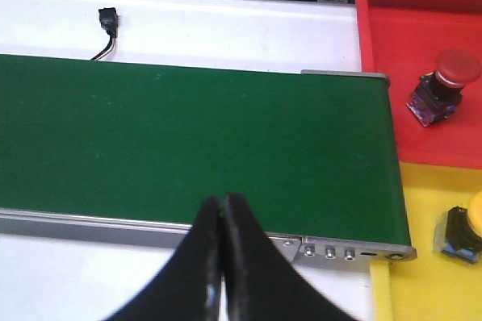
A gripper heading camera-left to come level with the red button at (x=459, y=67) halts here. Which error is this, overshot or stopped short? overshot
If an object sitting exactly at the photo's centre swapped places with the yellow tray at (x=436, y=286), which way would the yellow tray at (x=436, y=286) move, left or right? left
Which side of the gripper, left or right, faces away from the yellow button at (x=475, y=202) in the camera image? left
Pulling the yellow button at (x=475, y=202) to centre it in the picture: is the leading edge its left or right side? left
